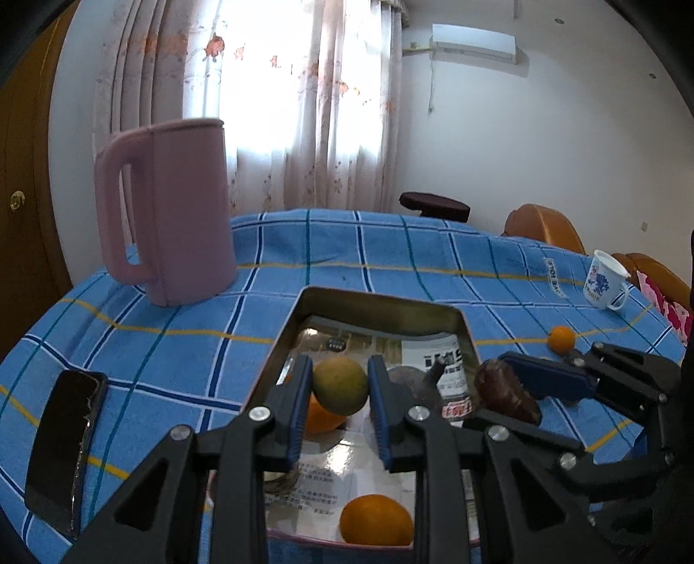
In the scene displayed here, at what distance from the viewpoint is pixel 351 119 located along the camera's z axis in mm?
1526

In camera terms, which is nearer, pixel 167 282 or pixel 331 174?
pixel 167 282

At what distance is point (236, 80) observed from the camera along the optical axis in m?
0.727

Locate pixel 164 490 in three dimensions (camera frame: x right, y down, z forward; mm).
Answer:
(-43, 47, 41)

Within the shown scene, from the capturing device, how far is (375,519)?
0.302 ft

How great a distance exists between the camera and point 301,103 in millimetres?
1069

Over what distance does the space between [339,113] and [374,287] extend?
1507 millimetres

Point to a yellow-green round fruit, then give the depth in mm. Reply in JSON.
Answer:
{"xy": [341, 385], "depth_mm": 106}

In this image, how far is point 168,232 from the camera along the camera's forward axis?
0.238 metres

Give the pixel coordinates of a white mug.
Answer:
[604,280]

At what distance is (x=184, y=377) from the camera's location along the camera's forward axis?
188 millimetres

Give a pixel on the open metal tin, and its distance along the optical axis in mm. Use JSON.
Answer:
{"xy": [382, 304], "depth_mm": 241}

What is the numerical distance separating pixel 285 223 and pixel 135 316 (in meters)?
0.258

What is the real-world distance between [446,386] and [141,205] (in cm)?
34.7

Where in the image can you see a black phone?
(65, 447)

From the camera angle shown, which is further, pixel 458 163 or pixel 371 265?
pixel 458 163

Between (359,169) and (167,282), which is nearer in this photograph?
(167,282)

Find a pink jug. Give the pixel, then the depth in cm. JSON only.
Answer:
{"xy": [167, 208], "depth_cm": 22.7}

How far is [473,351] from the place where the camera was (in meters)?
0.180

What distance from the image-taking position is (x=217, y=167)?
256mm

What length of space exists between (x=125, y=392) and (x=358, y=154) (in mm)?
2072

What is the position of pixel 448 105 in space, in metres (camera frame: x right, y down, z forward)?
(1.024, -1.799, 1.859)
